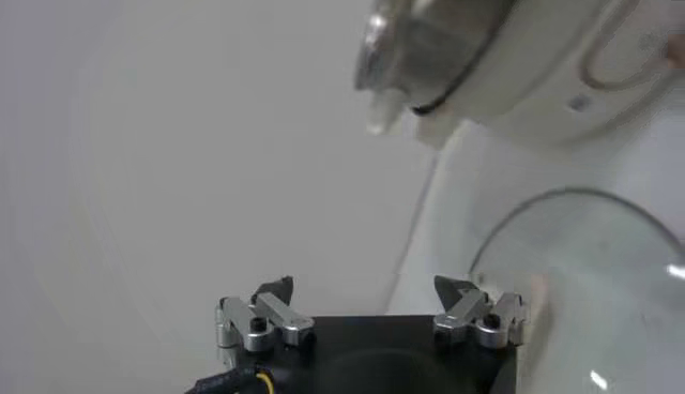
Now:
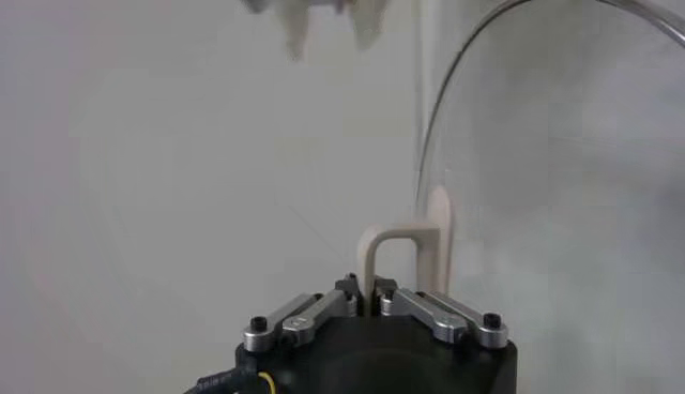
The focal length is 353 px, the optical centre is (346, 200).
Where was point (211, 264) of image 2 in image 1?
[215, 239]
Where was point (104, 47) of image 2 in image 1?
[196, 30]
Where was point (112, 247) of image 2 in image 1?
[135, 195]
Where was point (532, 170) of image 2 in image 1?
[505, 269]
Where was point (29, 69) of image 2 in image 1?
[125, 23]
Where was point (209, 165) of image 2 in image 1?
[246, 157]
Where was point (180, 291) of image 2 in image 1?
[179, 252]
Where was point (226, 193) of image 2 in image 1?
[251, 184]
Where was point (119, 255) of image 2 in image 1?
[138, 203]
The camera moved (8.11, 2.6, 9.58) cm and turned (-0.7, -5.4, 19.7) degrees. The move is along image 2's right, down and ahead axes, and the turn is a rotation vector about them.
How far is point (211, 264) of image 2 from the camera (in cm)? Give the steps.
In image 1: (215, 239)
Lens distortion: small
Without the rotation = (215, 239) rotated by (0.7, 5.4, -19.7) degrees = (270, 269)
Shift in x = 270 − 211 = 59 px
Pixels from centre = 270 − 346 = -76 px
Depth = (focal length × move right − pixels from centre × move ahead) ÷ shift = (353 × 8.11 − (-76) × 9.58) ÷ 59 = (2862.83 − (-728.08)) ÷ 59 = 3590.91 ÷ 59 = 60.9 cm
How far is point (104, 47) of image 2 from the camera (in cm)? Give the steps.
In image 1: (196, 30)
Lens distortion: small
Without the rotation = (196, 30) rotated by (0.7, 5.4, -19.7) degrees = (186, 85)
Shift in x = 186 − 104 = 82 px
Pixels from centre = 186 − 346 = -160 px
Depth = (focal length × move right − pixels from centre × move ahead) ÷ shift = (353 × 8.11 − (-160) × 9.58) ÷ 82 = (2862.83 − (-1532.8)) ÷ 82 = 4395.63 ÷ 82 = 53.6 cm
